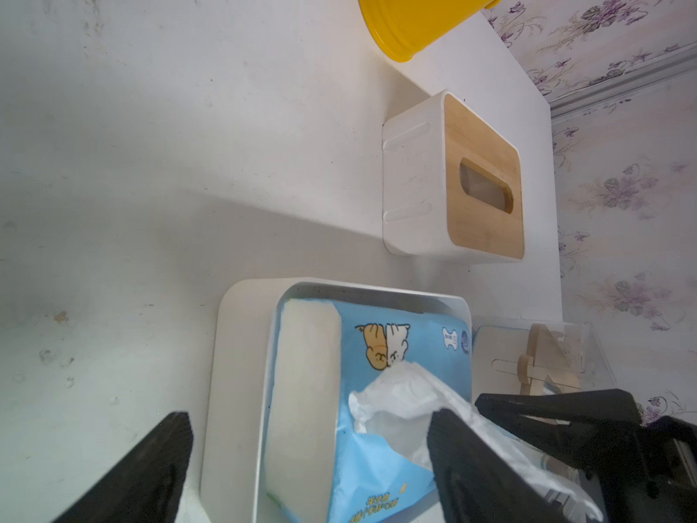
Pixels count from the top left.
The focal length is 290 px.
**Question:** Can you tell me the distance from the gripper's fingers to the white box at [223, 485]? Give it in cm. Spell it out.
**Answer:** seven centimetres

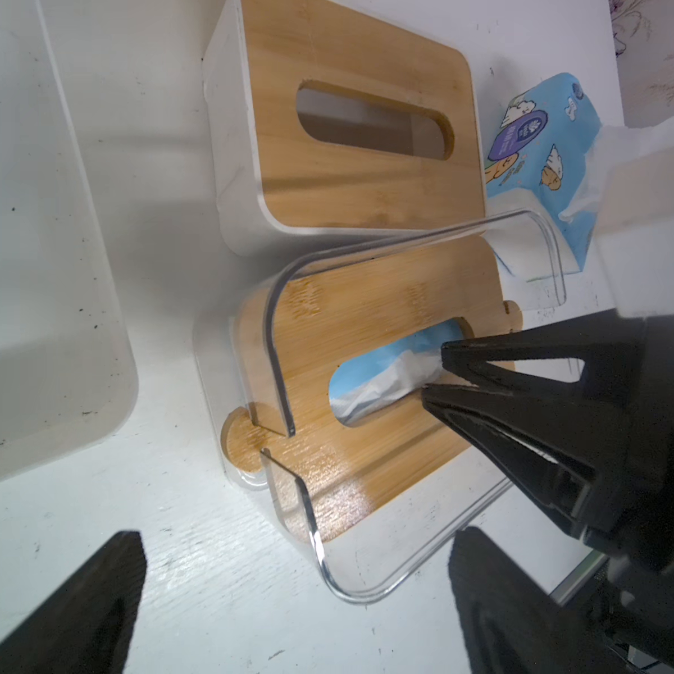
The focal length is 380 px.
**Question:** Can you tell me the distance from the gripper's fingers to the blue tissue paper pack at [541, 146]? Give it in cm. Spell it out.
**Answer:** thirty-four centimetres

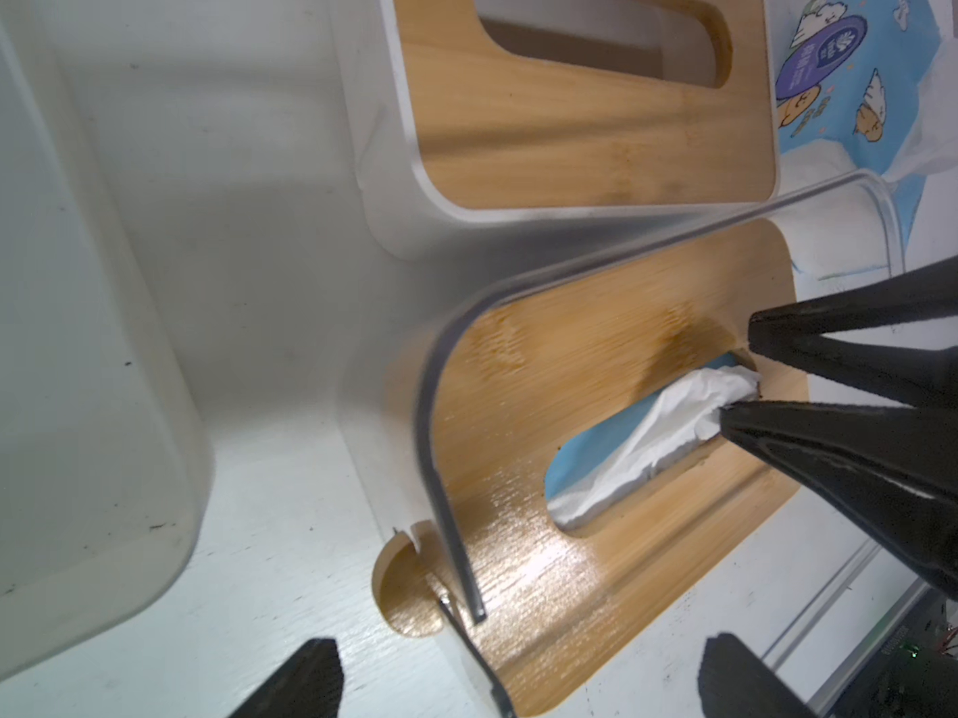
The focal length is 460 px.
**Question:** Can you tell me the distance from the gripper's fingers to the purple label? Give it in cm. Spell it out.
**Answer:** thirty-three centimetres

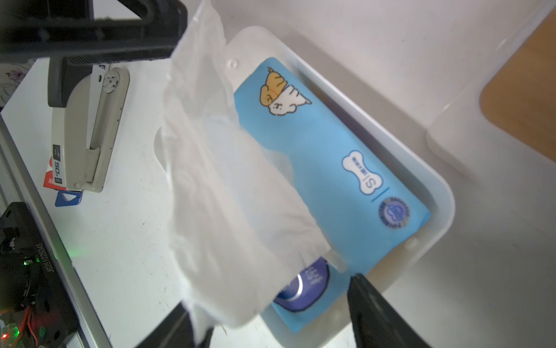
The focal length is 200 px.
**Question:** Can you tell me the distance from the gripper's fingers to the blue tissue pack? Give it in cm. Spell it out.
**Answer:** six centimetres

